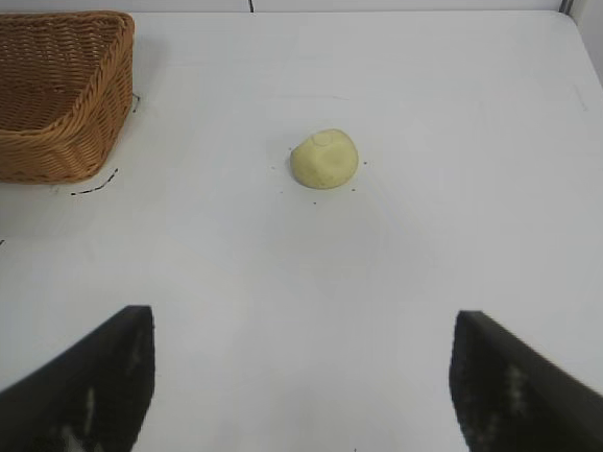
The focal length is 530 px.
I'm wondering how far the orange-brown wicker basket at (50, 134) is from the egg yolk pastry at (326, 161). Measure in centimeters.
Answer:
22.9 cm
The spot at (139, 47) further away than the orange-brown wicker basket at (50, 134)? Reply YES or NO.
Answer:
YES
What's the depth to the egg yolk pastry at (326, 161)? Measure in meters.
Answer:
0.476 m
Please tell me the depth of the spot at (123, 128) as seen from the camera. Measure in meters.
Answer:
0.563 m
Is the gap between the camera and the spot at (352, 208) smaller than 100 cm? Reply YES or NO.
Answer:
YES
